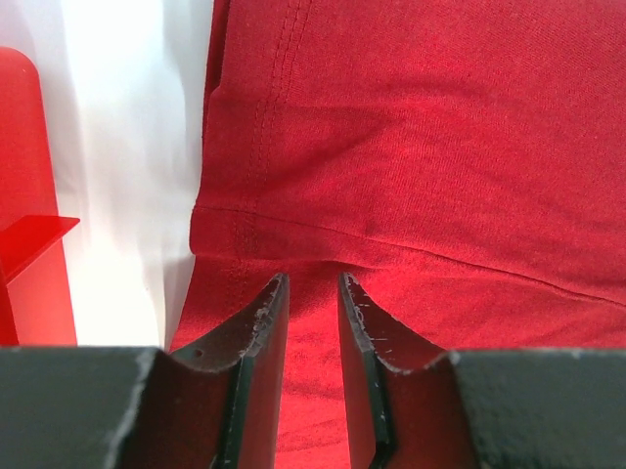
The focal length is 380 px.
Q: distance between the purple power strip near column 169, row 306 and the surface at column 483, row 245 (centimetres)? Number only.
no purple power strip in this image
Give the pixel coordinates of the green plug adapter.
not in frame
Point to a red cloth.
column 421, row 147
